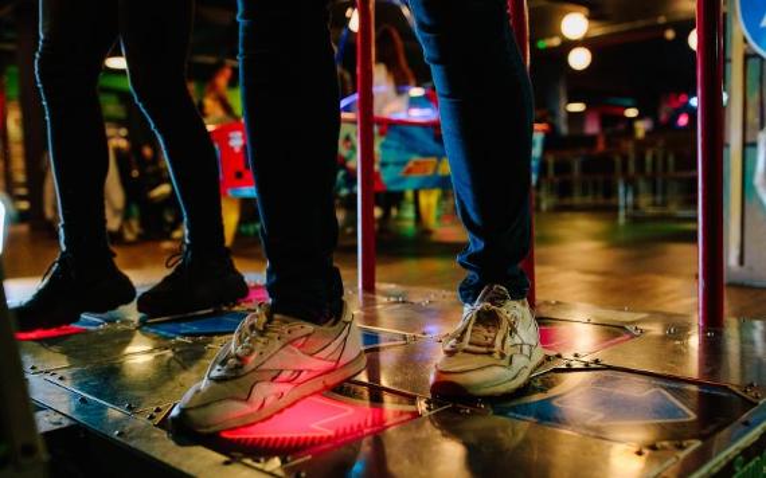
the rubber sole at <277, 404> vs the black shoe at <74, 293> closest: rubber sole
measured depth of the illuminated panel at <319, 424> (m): 1.29
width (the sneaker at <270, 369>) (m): 0.12
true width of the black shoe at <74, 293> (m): 0.11
